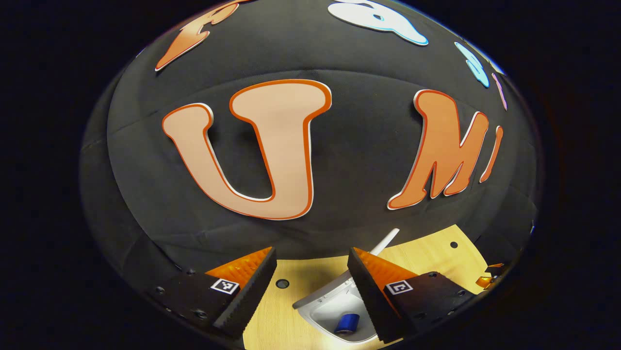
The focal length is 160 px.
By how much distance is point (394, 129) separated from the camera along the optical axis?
22.7 cm

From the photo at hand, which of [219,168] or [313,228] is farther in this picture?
[313,228]

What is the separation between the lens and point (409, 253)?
1.821ft

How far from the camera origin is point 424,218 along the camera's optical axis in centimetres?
42.6

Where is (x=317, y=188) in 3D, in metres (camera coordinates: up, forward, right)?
(-0.015, 0.281, 0.011)

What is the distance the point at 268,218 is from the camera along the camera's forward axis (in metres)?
0.332

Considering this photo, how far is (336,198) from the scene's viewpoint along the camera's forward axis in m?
0.302

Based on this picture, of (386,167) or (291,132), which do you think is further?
(386,167)

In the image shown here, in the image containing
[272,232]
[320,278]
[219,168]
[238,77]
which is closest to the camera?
[238,77]

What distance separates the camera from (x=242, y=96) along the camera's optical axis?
17.3cm

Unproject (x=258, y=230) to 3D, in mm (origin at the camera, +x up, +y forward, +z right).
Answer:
(-159, 401, -148)

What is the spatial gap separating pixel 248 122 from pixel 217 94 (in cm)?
8.4

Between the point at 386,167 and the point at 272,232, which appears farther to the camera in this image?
the point at 272,232

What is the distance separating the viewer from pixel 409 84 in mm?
179

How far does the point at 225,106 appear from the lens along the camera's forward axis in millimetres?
192

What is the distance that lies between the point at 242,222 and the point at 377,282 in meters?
0.378

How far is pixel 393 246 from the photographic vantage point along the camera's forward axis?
607 millimetres

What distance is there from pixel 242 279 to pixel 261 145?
0.202 meters

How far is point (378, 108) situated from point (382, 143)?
0.225ft

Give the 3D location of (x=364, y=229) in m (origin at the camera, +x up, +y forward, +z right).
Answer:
(-0.151, 0.395, 0.148)

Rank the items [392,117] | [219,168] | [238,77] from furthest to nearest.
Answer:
1. [219,168]
2. [392,117]
3. [238,77]

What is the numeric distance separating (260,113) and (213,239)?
44.2 cm

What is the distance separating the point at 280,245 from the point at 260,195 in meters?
0.277
